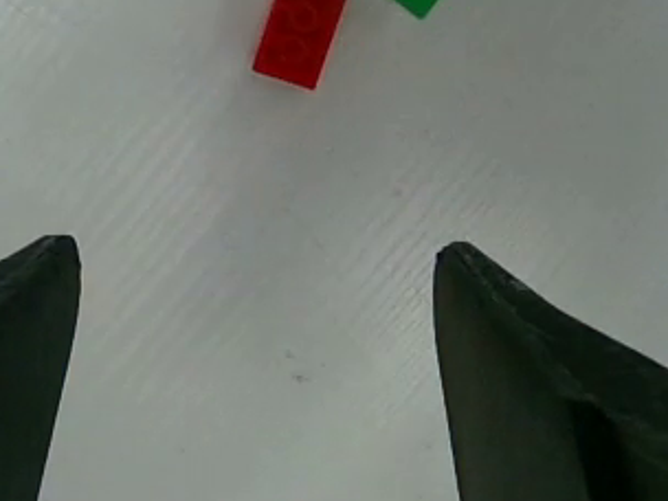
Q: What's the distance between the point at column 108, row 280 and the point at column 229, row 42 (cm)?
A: 7.0cm
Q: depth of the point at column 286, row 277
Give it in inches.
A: 9.0in
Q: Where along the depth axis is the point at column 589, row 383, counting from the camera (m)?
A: 0.089m
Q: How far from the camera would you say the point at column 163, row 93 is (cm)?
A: 20.7cm
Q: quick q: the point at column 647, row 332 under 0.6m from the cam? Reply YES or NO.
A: YES
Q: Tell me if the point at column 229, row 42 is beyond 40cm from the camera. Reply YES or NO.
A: NO
